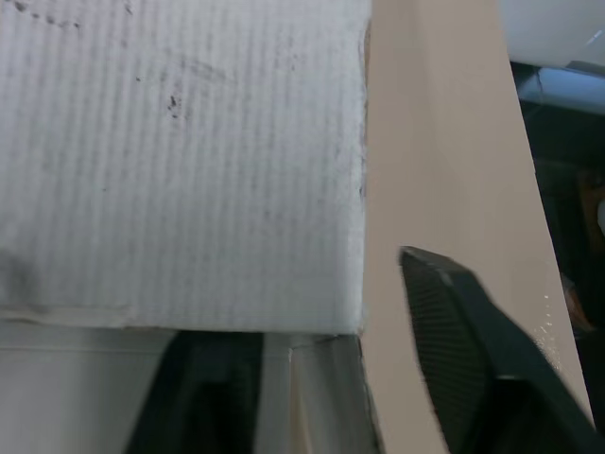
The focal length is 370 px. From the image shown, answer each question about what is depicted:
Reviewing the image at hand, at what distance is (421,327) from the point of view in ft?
0.28

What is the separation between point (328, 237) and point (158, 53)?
0.04 meters

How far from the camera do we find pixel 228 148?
0.197 feet

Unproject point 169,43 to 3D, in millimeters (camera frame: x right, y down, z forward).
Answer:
(-22, -30, 61)

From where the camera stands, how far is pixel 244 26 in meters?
0.06

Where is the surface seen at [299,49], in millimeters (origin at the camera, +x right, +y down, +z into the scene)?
(-1, -30, 62)

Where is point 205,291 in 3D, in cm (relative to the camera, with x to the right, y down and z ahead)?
(-1.5, 1.0, 5.8)

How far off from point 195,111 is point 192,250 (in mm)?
23

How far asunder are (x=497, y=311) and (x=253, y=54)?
63 millimetres

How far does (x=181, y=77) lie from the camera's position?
6.0 cm

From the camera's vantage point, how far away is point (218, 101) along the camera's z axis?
0.06 metres

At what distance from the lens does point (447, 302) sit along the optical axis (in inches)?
2.79

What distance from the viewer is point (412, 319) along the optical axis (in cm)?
9.1

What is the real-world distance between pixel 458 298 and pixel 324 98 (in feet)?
0.14

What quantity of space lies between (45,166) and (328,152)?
0.146 ft

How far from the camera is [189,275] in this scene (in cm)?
5.8

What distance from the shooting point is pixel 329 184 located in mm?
60
